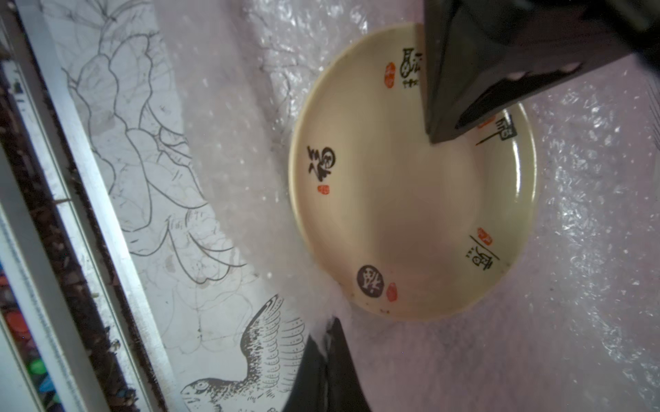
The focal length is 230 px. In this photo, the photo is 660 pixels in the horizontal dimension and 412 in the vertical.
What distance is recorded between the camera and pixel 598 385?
0.636ft

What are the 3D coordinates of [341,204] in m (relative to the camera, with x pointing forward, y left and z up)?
(0.135, -0.010, -0.001)

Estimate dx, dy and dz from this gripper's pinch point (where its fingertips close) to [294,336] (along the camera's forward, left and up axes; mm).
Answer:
(46, 19, -26)

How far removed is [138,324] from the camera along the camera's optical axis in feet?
0.43

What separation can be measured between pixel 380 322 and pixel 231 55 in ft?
0.57

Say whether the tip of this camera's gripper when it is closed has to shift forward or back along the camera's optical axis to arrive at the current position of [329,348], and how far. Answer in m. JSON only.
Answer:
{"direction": "back", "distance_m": 0.018}

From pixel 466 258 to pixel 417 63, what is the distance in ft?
0.38

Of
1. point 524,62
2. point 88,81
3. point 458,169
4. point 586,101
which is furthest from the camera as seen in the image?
point 586,101

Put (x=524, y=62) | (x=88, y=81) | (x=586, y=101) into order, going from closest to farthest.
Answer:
(x=524, y=62)
(x=88, y=81)
(x=586, y=101)

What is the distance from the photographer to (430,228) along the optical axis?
0.15 m

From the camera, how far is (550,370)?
18.2 cm

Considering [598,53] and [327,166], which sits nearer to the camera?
[598,53]

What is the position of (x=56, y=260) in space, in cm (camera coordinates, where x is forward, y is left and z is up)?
(12.5, 14.5, -3.0)

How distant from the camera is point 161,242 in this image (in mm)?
125

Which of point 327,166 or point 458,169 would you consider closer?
point 327,166

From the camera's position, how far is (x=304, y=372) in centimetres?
6.8

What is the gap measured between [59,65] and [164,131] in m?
0.05

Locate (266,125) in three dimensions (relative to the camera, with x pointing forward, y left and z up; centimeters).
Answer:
(13.0, 3.3, 4.0)

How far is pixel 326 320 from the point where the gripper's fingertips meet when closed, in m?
0.04

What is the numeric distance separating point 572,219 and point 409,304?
15.3 centimetres

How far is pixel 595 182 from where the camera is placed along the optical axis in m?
0.18

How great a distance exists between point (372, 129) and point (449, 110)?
4.3 centimetres

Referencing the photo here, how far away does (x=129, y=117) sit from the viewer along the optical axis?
0.389 feet

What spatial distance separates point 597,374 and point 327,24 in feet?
1.08

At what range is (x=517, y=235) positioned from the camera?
5.74 inches

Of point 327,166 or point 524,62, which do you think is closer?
point 524,62

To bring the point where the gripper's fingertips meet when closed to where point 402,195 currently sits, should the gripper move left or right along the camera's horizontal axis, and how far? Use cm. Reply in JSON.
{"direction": "right", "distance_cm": 4.8}
